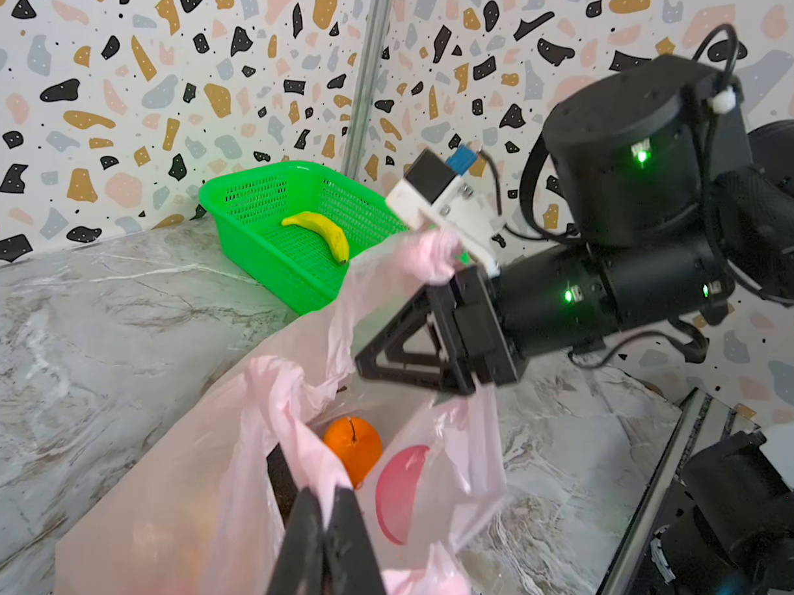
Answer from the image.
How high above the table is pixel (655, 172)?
Approximately 13.8 inches
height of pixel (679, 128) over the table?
Approximately 14.5 inches
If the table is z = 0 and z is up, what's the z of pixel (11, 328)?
Approximately 0.0 inches
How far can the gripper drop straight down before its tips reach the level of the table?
Approximately 12.1 inches
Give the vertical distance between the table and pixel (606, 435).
Approximately 0.0 inches
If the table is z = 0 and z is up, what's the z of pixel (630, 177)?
Approximately 13.7 inches
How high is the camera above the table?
Approximately 15.8 inches
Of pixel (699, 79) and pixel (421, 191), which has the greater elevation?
Pixel (699, 79)
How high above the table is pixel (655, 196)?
Approximately 13.5 inches
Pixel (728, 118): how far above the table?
Approximately 14.8 inches
